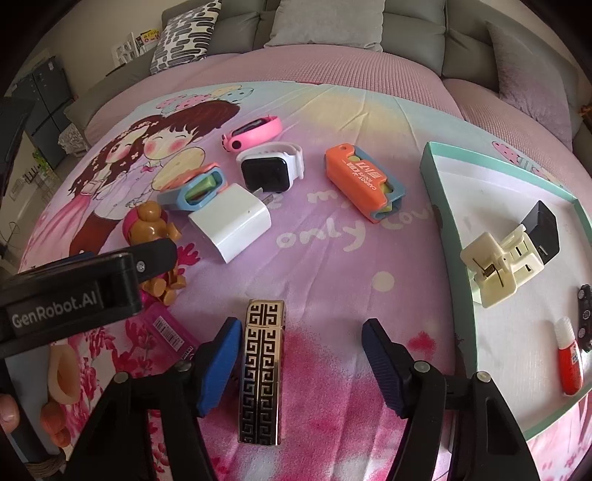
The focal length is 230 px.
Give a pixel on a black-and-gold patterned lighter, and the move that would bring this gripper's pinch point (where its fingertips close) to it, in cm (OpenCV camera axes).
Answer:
[262, 370], offset (-2.0, 1.8, -2.6)

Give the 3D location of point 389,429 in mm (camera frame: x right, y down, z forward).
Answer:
(49, 91, 91)

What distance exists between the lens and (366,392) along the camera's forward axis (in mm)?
104

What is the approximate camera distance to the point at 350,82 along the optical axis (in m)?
0.313

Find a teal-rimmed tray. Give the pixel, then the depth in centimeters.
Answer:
(444, 207), 12.7 centimeters

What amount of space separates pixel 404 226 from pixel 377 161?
0.245 ft

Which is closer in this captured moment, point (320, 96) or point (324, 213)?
point (324, 213)

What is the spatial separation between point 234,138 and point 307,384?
0.632ft

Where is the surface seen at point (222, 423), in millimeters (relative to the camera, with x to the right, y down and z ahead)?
(-44, 92, 99)

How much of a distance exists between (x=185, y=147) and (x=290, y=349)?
0.245 m

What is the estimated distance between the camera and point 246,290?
139mm

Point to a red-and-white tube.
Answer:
(570, 359)

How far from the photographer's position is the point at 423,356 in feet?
0.358

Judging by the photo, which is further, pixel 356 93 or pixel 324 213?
pixel 356 93

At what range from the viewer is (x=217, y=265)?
0.148 m

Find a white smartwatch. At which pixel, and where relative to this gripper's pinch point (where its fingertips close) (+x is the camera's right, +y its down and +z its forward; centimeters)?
(270, 167), offset (-2.3, -10.6, 2.8)

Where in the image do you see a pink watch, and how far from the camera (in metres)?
(255, 135), 0.174 metres

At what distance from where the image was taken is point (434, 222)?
0.494 feet

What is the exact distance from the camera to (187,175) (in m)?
0.147

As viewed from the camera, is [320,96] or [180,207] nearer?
[180,207]

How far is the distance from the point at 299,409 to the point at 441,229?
0.147 meters

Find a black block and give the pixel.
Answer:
(542,226)

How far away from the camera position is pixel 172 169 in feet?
0.677
